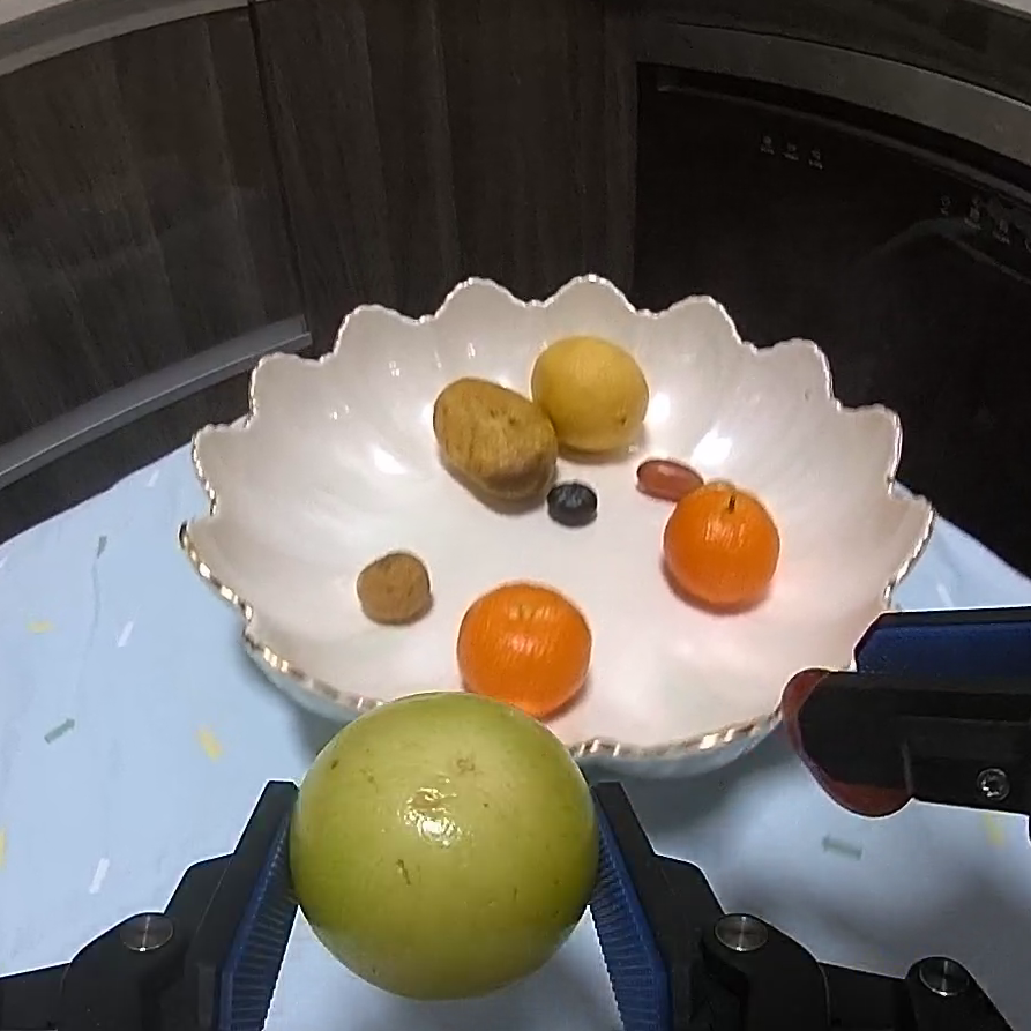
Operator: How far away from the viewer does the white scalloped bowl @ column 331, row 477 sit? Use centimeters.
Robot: 31.6 cm
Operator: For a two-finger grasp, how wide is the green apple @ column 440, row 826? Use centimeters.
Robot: 4.3 cm
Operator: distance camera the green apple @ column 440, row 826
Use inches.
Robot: 3.3 in
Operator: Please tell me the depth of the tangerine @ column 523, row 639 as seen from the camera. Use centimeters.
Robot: 22.2 cm
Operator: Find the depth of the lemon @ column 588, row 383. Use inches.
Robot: 11.9 in
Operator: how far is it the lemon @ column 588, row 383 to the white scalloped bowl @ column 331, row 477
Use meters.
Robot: 0.124 m
